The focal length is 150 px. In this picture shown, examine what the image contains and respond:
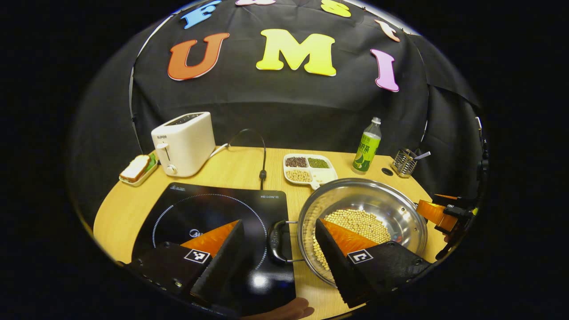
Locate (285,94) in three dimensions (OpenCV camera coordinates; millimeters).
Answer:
(10, -313, 515)

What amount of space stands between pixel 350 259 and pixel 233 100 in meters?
0.636

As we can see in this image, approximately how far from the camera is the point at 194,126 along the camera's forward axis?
12.87 inches

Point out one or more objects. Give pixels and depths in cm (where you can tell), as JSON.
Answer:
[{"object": "bread plate", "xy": [138, 170]}, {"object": "black induction cooktop", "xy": [213, 213], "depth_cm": 21.1}, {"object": "bean-filled steel pot", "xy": [382, 202], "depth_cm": 25.1}, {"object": "pot handle", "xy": [276, 241], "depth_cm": 17.1}]

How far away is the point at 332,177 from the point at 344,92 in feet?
1.403

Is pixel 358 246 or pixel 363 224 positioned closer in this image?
pixel 358 246

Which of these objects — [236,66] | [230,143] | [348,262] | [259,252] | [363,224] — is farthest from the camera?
[230,143]

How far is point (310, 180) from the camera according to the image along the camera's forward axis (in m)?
0.356

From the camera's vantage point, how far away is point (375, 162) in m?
0.493

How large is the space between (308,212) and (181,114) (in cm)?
68.2

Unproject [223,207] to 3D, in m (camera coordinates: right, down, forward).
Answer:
(-0.107, 0.092, 0.226)

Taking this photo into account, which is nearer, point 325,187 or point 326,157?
point 325,187

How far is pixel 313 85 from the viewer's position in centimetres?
49.4

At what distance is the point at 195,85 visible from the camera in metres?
0.446

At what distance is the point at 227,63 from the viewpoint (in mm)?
419

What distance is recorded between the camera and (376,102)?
52.1 cm

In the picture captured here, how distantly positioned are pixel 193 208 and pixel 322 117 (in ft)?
1.882

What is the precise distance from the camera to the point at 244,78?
0.473 m
